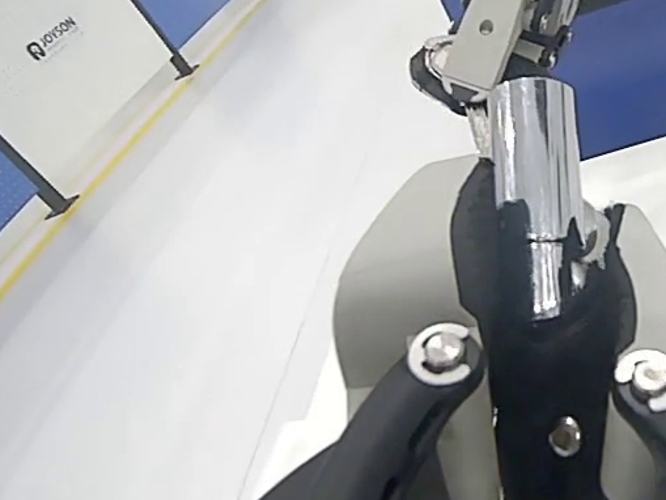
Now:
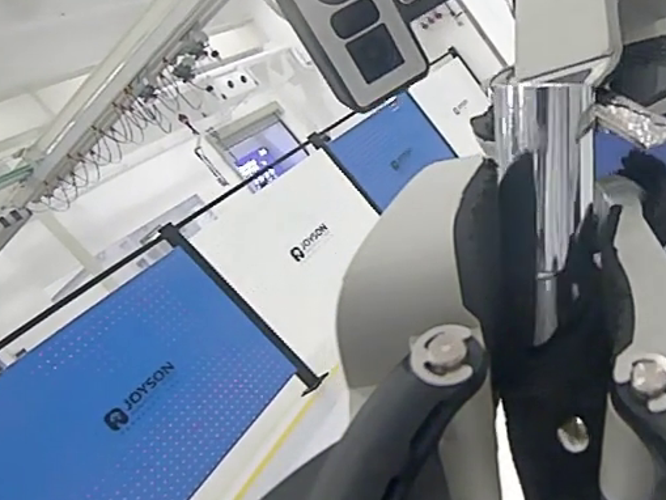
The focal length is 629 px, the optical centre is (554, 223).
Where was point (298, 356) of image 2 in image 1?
[40, 173]
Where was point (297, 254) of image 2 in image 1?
[36, 51]
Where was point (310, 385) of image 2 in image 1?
[56, 208]
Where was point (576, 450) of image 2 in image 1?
on the gripper
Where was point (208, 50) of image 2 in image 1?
out of view
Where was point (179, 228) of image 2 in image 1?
out of view
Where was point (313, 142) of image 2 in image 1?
out of view
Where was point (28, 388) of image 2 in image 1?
out of view
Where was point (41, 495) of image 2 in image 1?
out of view
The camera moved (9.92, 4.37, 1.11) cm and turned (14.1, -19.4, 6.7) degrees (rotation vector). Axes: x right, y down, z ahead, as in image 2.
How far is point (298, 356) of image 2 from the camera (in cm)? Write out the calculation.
In image 1: (40, 173)
Lens distortion: too large to triangulate
Estimated depth ≈ 363.1 cm
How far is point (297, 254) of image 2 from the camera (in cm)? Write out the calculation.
In image 1: (36, 51)
Lens distortion: too large to triangulate
Estimated depth ≈ 409.3 cm
